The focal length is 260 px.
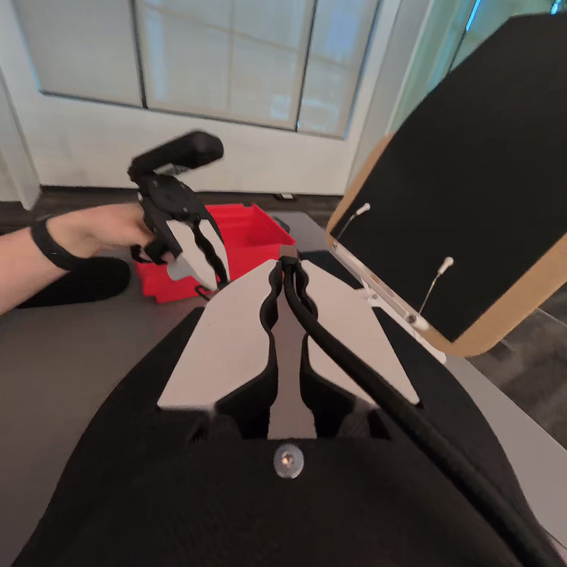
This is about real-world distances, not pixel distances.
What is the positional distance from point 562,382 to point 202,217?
217.5cm

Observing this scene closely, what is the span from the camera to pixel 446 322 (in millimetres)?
325

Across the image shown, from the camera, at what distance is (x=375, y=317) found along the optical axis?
9.1 cm

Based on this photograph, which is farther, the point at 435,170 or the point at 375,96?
the point at 375,96

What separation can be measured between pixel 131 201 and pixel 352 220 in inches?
103.82

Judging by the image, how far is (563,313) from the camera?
212.4 centimetres

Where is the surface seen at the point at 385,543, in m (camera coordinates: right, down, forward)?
(0.016, 0.040, 0.041)

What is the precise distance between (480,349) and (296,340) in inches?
10.62

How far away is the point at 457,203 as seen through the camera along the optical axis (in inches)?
13.39

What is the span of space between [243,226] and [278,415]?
0.478m

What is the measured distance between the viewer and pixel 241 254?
496mm

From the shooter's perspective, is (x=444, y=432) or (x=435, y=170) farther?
(x=435, y=170)

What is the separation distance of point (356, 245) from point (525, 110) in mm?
269

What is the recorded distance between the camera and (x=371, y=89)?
3010 mm

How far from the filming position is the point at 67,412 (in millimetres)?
325

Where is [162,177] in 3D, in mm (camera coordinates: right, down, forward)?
(-146, -129, 318)

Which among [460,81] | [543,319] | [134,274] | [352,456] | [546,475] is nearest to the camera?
[352,456]

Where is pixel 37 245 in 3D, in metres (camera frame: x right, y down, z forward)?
(-0.294, -0.046, 0.322)

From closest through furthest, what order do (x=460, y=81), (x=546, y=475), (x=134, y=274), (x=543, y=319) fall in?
(x=546, y=475)
(x=460, y=81)
(x=134, y=274)
(x=543, y=319)

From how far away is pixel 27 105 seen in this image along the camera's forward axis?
2036mm

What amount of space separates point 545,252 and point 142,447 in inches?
14.69

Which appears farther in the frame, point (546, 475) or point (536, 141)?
point (546, 475)

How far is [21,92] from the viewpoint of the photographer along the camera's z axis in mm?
1988
